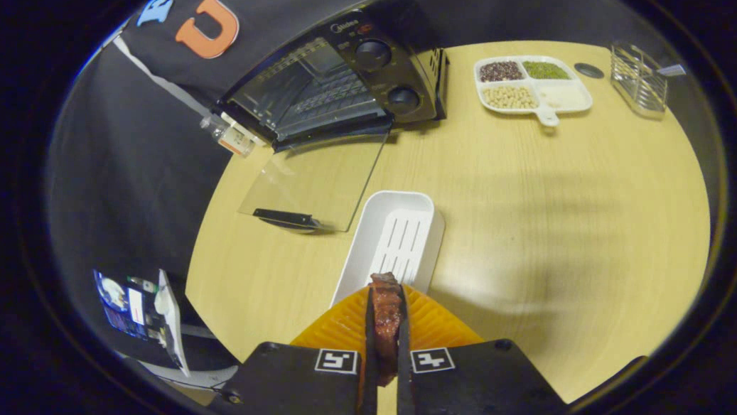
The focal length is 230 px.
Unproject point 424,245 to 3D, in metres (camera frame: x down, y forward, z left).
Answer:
(0.035, 0.177, -0.044)

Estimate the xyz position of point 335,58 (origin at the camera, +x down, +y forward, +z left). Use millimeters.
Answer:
(-374, 397, 83)

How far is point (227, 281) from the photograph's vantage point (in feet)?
1.23

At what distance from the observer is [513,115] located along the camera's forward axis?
222 mm

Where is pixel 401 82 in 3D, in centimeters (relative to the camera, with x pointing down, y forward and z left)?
(-15.3, 20.9, -3.3)

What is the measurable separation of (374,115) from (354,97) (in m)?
0.08

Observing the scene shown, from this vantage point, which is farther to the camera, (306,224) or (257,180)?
(257,180)

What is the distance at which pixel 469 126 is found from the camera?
0.827ft

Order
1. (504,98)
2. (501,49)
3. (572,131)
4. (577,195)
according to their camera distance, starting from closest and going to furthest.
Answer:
(577,195)
(572,131)
(504,98)
(501,49)

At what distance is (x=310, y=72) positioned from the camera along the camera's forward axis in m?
0.45

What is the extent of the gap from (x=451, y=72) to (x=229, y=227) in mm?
605

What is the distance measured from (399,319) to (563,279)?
0.15m

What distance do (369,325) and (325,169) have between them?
0.30 meters

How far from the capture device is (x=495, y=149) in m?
0.22

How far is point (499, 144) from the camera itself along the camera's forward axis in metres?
0.22

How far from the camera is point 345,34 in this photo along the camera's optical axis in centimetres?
15.4

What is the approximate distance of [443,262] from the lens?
195 mm

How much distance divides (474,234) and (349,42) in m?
0.24

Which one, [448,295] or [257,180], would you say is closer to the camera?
[448,295]

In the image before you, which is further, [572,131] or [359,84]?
[359,84]

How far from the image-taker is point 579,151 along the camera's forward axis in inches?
6.18

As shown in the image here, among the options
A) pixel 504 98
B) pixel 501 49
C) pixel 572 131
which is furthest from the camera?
pixel 501 49

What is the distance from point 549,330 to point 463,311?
83 millimetres
